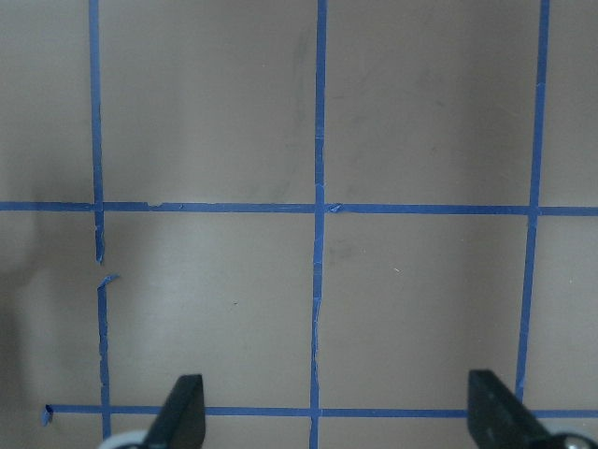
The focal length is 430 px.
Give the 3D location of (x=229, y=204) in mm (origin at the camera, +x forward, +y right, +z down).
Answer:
(480, -78, -24)

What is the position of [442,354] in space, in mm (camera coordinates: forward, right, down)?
(498, 163, 148)

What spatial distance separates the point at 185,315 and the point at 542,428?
431 millimetres

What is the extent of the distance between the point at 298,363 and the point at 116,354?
8.26 inches

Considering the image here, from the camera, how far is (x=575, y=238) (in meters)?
0.483

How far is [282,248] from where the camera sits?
1.592 feet

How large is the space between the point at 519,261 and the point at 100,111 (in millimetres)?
490

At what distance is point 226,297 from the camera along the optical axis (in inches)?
19.35

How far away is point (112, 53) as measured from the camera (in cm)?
46.3

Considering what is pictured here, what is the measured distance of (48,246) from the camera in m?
0.485

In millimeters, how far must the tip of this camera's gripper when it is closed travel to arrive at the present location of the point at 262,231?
332

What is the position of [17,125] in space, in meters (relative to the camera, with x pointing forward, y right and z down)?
(0.472, -0.309, -0.109)

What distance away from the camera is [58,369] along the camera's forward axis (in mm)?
500

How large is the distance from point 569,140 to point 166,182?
1.453 ft

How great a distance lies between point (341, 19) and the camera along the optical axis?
1.505ft

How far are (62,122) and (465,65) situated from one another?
440mm

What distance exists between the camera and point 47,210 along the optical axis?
18.95 inches

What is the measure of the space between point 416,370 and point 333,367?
0.096 metres

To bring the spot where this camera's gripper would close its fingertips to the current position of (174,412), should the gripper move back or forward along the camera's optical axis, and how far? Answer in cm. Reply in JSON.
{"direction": "back", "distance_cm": 4.0}

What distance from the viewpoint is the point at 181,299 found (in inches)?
19.35

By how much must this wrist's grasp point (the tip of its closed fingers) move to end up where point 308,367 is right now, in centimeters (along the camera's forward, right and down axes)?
(33.9, -0.2, 10.5)

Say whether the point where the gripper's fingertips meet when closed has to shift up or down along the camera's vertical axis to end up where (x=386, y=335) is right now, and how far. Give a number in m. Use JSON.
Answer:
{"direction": "down", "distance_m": 0.067}
